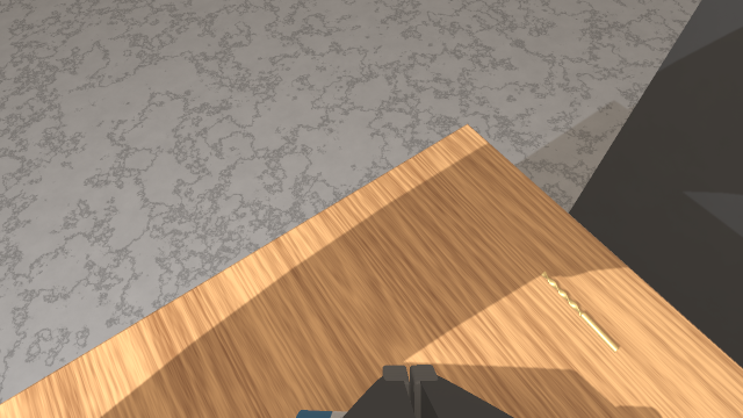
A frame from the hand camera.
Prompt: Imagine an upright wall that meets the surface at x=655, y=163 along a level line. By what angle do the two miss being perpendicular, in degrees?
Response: 90

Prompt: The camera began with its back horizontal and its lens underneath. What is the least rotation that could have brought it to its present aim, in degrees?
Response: 32

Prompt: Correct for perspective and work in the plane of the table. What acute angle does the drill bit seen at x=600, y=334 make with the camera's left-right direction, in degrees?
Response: 56

